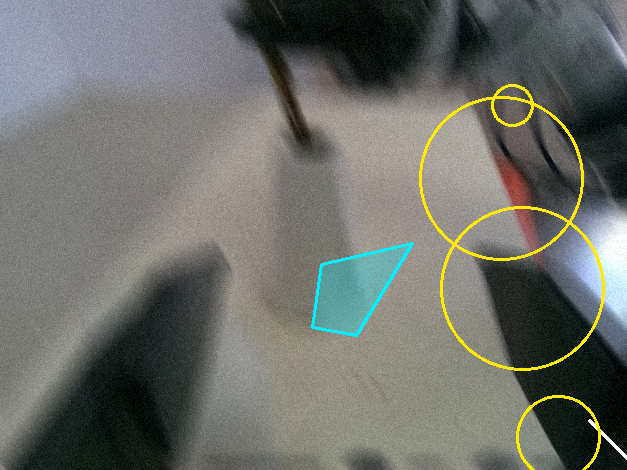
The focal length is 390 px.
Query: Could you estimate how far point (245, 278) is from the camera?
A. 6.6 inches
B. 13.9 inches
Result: B
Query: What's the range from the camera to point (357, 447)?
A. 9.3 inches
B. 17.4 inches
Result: A
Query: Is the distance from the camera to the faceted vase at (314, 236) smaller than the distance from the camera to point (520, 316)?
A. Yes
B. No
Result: B
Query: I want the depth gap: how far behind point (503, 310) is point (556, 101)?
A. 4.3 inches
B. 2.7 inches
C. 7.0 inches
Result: C
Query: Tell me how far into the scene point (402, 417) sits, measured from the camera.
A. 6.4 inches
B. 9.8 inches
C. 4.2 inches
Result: B
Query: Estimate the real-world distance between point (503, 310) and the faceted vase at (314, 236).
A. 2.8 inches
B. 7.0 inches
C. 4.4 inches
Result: B
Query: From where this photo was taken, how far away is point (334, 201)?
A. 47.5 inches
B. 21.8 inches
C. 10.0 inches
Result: C
